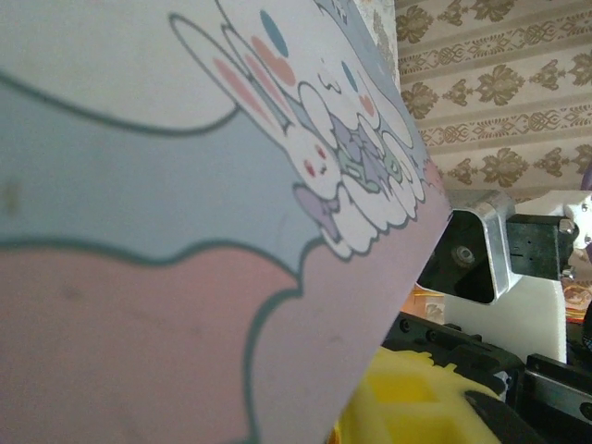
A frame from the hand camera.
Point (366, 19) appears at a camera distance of 46.8 centimeters.
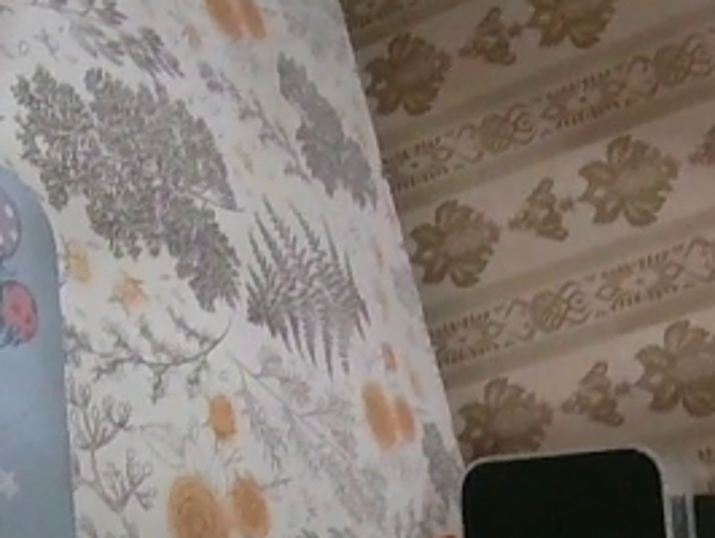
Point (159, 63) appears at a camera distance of 49.2 centimeters.
